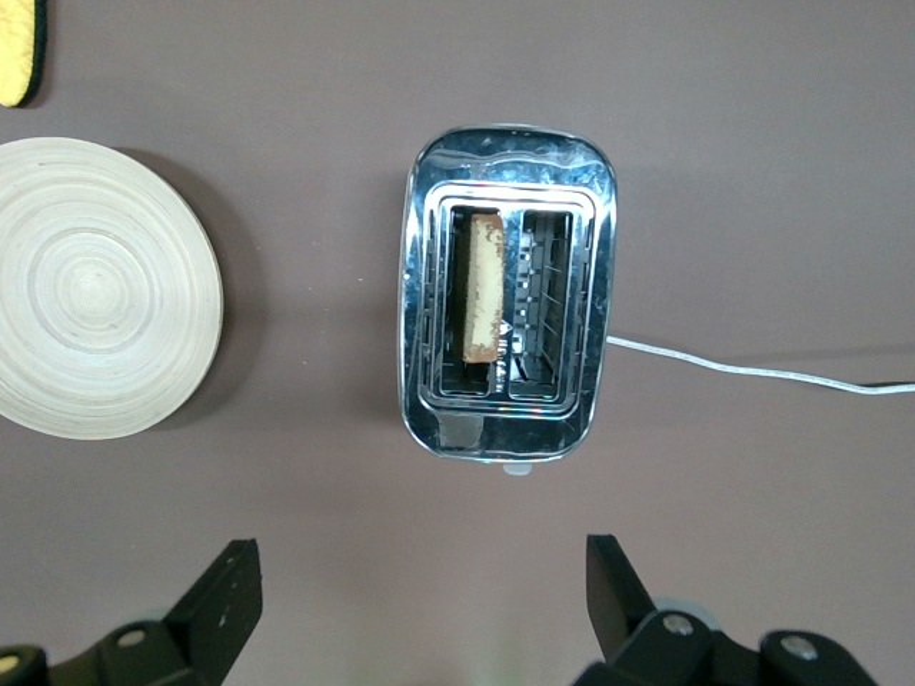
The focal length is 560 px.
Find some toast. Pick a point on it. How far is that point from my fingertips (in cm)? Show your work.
Where the fingertips would meet: at (424, 546), depth ≈ 16.4 cm
Toast: at (482, 286), depth ≈ 36.1 cm
Forward = object depth - fingertip depth = 36.1 - 16.4 = 19.7 cm
Right of the fingertips ≈ 2.5 cm
Down from the fingertips ≈ -9.8 cm
Distance = sqrt(forward^2 + right^2 + down^2) = sqrt(19.7^2 + 2.5^2 + (-9.8)^2) = 22.1 cm
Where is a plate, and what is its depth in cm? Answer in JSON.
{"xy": [102, 286], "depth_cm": 57.5}
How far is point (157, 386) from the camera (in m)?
0.576
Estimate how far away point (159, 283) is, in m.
0.567
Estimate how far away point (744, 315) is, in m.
0.582
